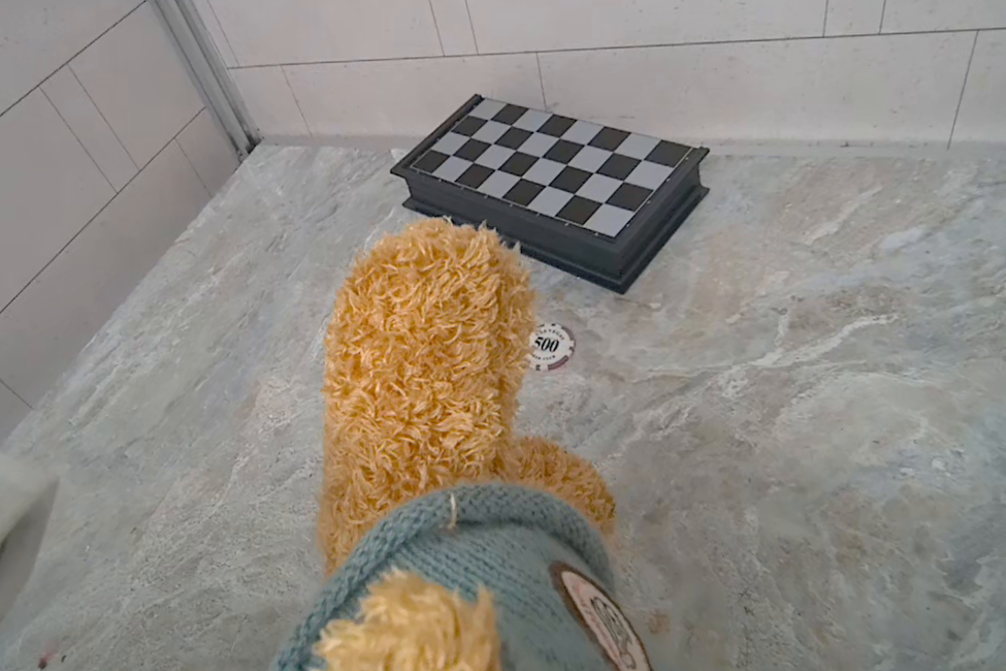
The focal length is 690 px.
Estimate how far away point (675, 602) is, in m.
0.372
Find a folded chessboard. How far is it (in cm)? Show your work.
Pixel: (553, 181)
Endpoints: (401, 157), (678, 224)
Apparent size = sqrt((678 - 401)**2 + (224 - 157)**2) = 285 px
Real size ~ 25.5 cm
Distance from the camera = focal length * real size / apparent size = 690 * 25.5 / 285 = 61.7 cm
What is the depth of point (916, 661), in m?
0.326
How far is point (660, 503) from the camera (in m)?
0.410
